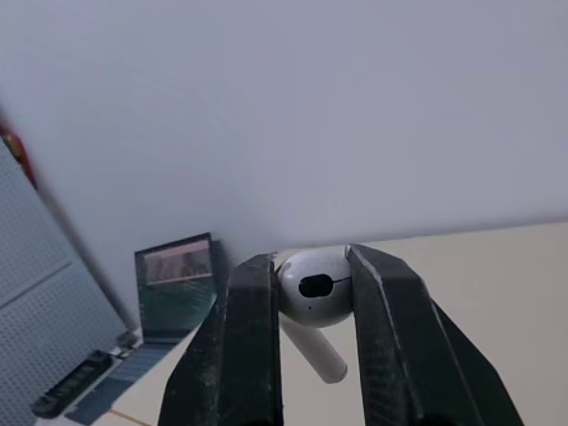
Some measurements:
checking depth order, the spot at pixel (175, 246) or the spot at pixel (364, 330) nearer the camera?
spot at pixel (364, 330)
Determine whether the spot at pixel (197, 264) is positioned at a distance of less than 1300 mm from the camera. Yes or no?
yes
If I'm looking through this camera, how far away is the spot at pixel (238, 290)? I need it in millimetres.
82
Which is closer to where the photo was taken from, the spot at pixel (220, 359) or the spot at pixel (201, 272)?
spot at pixel (220, 359)
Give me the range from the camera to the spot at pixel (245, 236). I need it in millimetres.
966
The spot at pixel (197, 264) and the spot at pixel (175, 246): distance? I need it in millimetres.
84
